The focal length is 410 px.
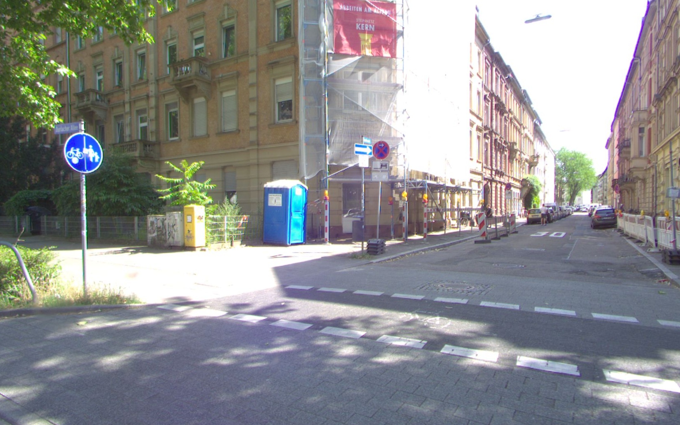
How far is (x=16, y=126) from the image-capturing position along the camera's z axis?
24427 mm

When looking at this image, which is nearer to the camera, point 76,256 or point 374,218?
point 76,256

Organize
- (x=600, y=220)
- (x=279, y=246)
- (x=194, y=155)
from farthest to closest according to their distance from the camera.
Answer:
(x=600, y=220)
(x=194, y=155)
(x=279, y=246)

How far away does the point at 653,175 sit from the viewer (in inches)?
1200

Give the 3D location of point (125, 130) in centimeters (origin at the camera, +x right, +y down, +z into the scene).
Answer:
(-1454, -533, 2734)

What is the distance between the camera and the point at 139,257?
37.5ft

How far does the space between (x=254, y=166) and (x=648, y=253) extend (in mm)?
15751

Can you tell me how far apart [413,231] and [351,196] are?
4198 mm

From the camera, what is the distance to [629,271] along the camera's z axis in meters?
10.3

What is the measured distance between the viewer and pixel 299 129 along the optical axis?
59.5 ft

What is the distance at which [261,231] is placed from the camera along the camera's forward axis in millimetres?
16739

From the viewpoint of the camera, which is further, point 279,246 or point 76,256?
point 279,246

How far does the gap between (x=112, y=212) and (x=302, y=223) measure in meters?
7.82

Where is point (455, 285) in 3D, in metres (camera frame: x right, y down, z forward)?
(2.15, 1.30, 7.57)

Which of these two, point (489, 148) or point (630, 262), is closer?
point (630, 262)

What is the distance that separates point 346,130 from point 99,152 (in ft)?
36.6

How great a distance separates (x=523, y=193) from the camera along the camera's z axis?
55.4m

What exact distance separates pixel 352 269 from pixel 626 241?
49.3ft

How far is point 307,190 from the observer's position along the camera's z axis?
1500 centimetres

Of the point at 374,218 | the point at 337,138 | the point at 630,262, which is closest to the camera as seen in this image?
the point at 630,262

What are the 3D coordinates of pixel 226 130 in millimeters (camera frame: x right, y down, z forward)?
(-5895, -4089, 20993)

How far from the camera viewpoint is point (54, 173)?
2452 centimetres

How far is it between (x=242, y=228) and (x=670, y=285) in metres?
13.7
